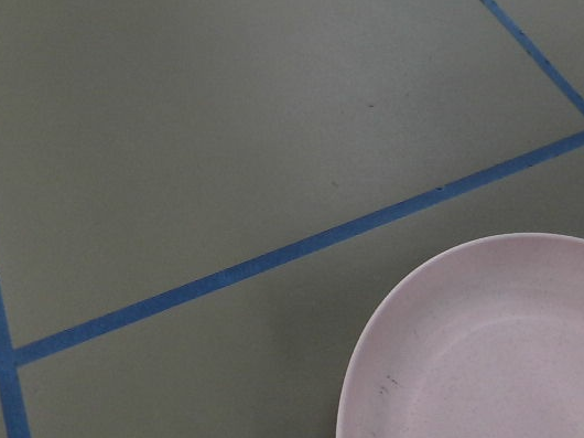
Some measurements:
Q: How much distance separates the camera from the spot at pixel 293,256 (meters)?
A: 0.299 m
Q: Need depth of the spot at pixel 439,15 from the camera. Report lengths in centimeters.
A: 40.6 cm
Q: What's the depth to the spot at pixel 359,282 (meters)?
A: 0.294 m
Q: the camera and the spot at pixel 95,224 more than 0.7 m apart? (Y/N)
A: N
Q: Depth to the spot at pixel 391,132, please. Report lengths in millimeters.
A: 347 mm
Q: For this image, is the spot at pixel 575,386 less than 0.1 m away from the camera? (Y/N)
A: N
